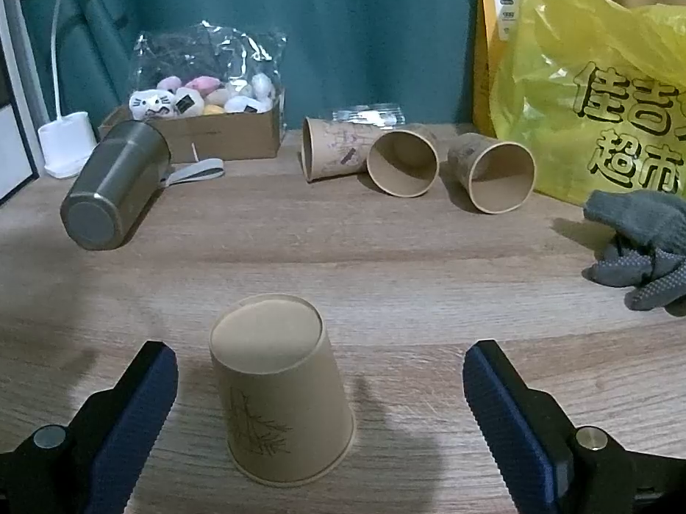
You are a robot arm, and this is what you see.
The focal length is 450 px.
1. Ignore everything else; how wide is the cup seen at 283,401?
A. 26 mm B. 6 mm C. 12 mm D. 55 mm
D
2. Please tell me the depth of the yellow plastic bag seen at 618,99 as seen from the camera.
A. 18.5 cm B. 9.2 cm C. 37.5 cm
C
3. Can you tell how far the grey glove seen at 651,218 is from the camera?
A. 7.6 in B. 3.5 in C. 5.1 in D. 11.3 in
D
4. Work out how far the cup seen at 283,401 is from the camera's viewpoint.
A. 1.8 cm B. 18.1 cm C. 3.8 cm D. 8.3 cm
B
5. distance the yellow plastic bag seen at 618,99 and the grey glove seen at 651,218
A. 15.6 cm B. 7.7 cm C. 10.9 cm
A
